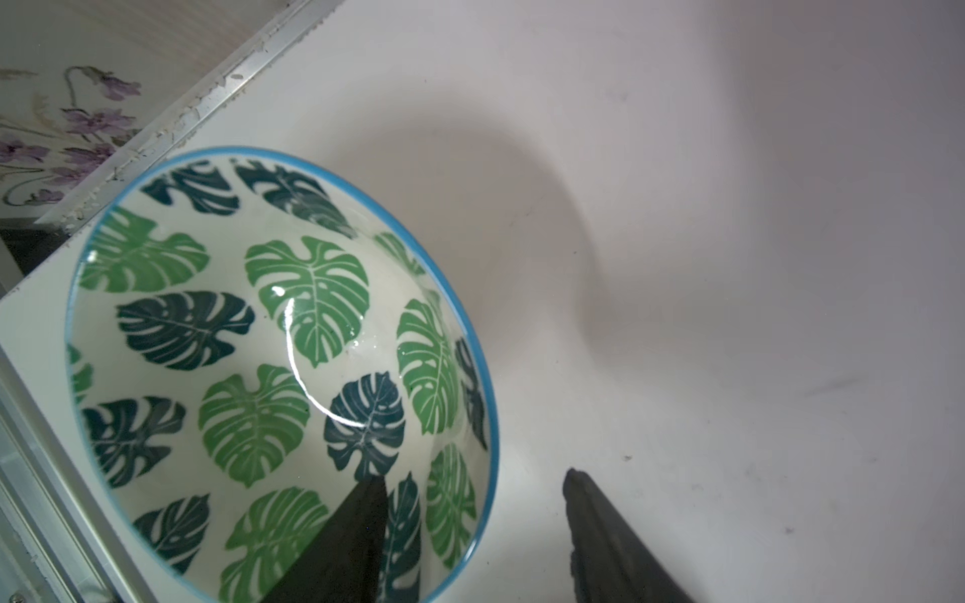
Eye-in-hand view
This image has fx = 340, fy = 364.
The green leaf-print bowl at (282, 334) sideways from the fingers: how far? No need to be exact.
Answer:
Left 0.08 meters.
At what distance from the camera does the green leaf-print bowl at (282, 334) appear? No need to be exact.
Answer:
~0.13 meters.
